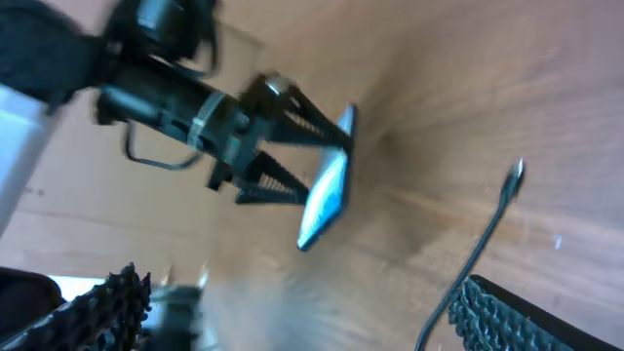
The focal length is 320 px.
(1) How distant is the point at (134, 306) from the phone at (327, 190)? Measure in mm. Return JSON.
Solution: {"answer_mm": 191}
(2) Depth estimate for the point at (515, 146), please. Measure in mm. Return JSON.
Solution: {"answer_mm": 266}
(3) What's the range from the camera to the phone at (327, 190)? Measure in mm. Return JSON.
Solution: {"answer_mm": 265}
